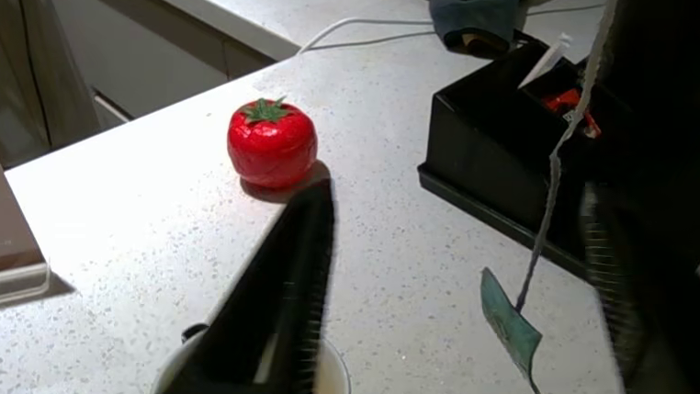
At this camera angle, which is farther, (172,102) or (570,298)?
(172,102)

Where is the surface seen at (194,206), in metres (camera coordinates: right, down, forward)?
(-0.130, 0.009, 0.521)

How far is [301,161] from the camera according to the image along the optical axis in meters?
0.512

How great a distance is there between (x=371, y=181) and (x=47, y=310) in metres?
0.274

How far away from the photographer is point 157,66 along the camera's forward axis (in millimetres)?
1132

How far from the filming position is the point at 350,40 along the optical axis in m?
0.765

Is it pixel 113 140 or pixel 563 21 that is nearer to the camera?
pixel 113 140

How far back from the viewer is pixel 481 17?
2.415ft

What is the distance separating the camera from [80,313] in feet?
1.427

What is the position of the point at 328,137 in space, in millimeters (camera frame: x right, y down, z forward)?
(-19, -58, 601)

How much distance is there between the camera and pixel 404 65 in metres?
0.715

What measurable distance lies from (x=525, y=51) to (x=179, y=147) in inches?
13.31

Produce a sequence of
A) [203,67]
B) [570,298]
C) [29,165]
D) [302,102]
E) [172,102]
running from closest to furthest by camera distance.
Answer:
[570,298] < [29,165] < [302,102] < [203,67] < [172,102]

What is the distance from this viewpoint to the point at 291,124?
1.662 feet

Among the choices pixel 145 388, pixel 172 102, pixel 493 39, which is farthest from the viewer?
pixel 172 102

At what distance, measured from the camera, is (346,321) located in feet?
1.396

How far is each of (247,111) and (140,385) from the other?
236mm

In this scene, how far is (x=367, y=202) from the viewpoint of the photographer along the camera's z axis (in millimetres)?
524

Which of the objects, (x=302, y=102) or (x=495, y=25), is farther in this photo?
(x=495, y=25)

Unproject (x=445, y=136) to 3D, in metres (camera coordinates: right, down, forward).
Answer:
(0.081, -0.050, 0.493)

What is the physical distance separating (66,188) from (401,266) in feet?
0.984

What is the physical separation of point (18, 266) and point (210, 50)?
22.80 inches

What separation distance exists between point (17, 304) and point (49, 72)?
1.347 m
